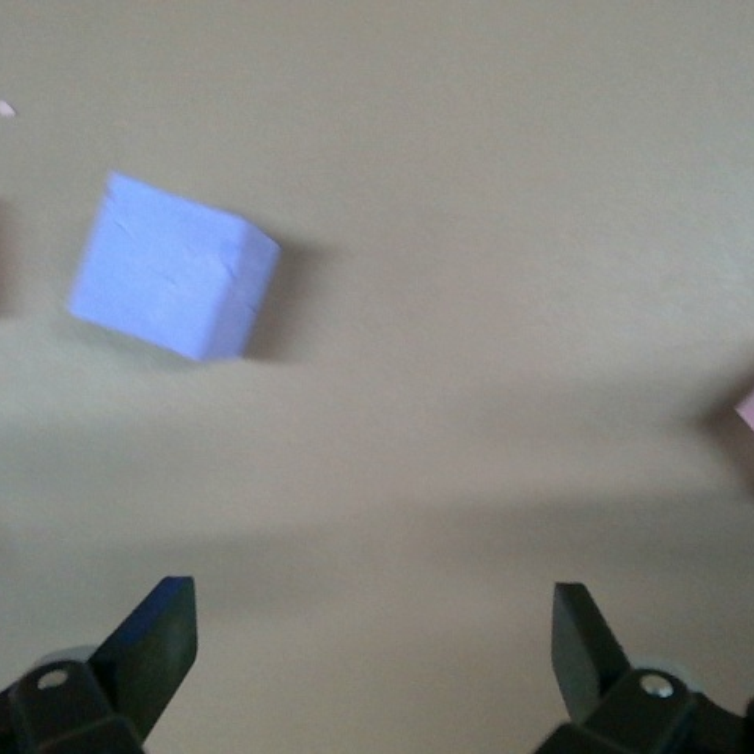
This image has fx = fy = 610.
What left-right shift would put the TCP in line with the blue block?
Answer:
0.088 meters left.
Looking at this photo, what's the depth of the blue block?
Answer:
0.252 meters.
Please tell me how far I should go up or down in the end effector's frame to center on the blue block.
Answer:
0.101 meters up.
